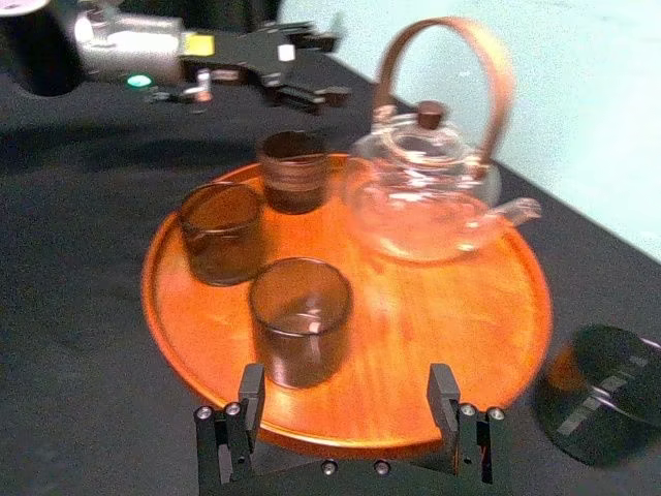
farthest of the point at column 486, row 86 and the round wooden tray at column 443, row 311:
point at column 486, row 86
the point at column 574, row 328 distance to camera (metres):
0.33
